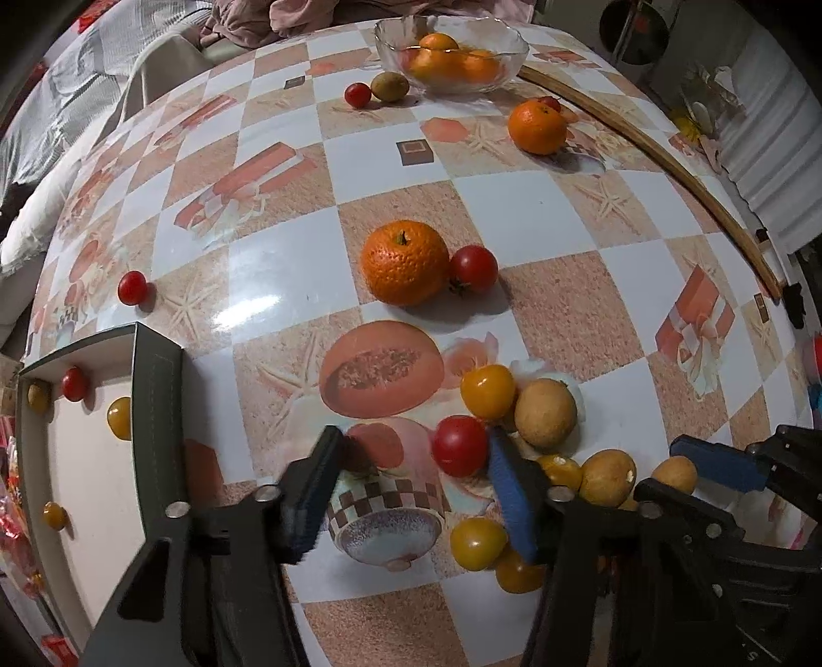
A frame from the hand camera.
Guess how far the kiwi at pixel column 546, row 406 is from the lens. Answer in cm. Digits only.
10.5

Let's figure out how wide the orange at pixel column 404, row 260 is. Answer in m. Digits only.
0.034

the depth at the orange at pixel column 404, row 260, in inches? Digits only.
4.5

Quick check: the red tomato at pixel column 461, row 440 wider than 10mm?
Yes.

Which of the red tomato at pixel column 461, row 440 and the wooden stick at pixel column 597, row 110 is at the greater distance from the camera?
wooden stick

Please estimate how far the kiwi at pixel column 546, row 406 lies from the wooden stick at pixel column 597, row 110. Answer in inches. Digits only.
10.2

